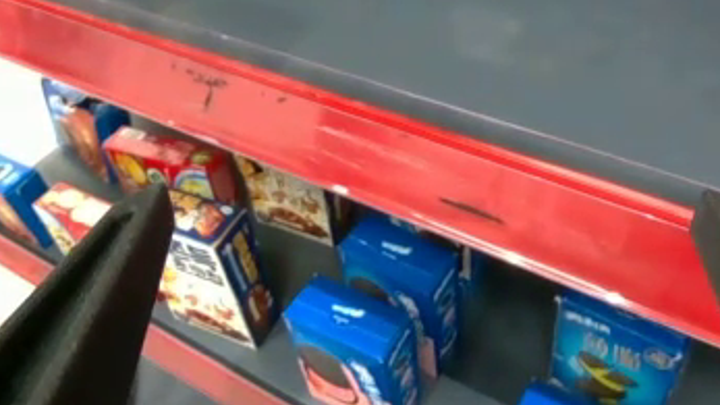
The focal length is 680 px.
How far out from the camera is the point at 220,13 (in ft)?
1.070

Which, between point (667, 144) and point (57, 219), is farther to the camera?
point (57, 219)

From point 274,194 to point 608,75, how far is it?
529 mm

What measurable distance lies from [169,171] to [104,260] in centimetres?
68.4

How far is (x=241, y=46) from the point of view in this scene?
0.305 metres

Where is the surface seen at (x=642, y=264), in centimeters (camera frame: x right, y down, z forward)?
(9.6, 2.1, 22.7)

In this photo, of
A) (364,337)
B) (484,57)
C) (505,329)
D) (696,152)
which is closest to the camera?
(696,152)

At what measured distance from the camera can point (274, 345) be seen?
0.684 metres

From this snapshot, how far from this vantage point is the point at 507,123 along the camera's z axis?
0.810 ft

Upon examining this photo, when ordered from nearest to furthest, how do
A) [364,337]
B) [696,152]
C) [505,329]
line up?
1. [696,152]
2. [364,337]
3. [505,329]

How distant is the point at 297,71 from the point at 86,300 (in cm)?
21.0

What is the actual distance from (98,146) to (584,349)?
624 mm

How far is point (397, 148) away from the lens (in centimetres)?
26.6

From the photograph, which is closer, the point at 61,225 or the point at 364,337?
the point at 364,337

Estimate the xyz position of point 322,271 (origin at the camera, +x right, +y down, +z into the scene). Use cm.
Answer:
(-3.9, 7.5, 73.4)

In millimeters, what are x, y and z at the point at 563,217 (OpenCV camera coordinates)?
(72, 5, 236)

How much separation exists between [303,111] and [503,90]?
0.269ft

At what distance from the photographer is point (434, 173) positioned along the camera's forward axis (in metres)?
0.261

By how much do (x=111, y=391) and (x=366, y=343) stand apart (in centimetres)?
43.7

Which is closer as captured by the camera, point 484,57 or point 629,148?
point 629,148

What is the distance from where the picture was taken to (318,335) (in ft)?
1.771

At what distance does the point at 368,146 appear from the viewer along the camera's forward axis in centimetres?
27.4

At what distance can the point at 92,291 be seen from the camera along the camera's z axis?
95mm
